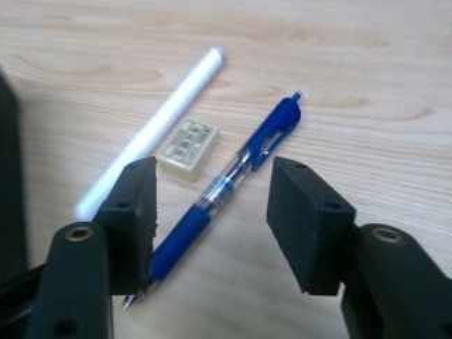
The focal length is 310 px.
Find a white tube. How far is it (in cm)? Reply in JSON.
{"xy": [144, 141], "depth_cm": 17.5}
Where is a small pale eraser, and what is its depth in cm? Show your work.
Location: (188, 149)
Opposite edges: (174, 172), (202, 123)
Size in pixels = √((202 - 174)² + (172 - 123)²) = 56 px
Real size ≈ 3.2 cm
Depth = focal length · real size / size in pixels = 310 · 3.2 / 56 = 17.7 cm
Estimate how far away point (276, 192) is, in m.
0.100
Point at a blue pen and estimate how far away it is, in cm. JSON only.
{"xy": [280, 123], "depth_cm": 17.1}
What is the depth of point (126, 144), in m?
0.189
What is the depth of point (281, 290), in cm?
13.2
